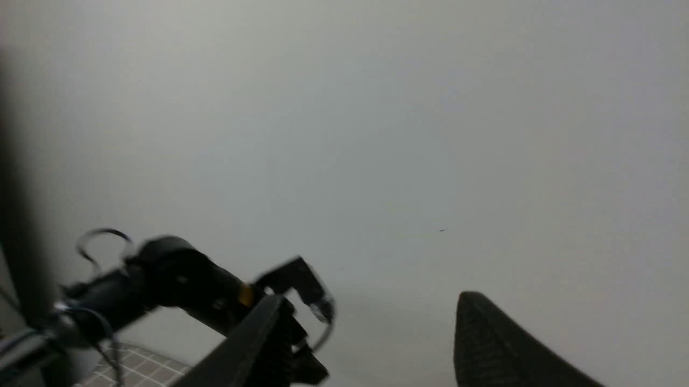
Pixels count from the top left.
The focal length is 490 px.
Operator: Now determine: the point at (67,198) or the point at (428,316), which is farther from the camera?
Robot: the point at (67,198)
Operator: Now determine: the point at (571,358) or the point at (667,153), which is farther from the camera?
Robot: the point at (571,358)
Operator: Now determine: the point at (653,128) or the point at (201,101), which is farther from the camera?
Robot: the point at (201,101)
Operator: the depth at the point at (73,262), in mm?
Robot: 1080 mm
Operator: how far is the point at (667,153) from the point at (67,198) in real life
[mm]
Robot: 1026 mm
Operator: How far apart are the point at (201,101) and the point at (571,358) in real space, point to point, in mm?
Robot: 623 mm
